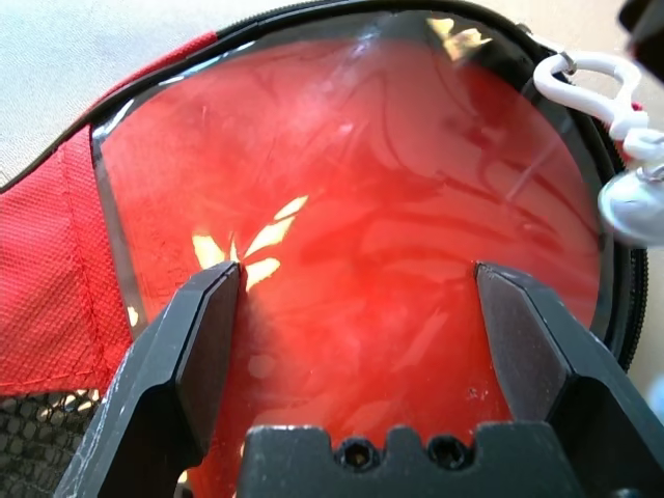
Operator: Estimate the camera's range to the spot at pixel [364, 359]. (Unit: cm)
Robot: 11.5cm
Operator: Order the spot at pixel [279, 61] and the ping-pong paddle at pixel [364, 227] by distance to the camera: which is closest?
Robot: The ping-pong paddle at pixel [364, 227]
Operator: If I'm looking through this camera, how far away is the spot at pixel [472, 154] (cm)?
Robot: 13.9cm
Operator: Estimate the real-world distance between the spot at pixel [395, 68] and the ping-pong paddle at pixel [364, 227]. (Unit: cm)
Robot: 6.5cm
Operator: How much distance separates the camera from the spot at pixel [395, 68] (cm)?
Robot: 15.0cm
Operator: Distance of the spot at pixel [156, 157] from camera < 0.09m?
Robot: Nope
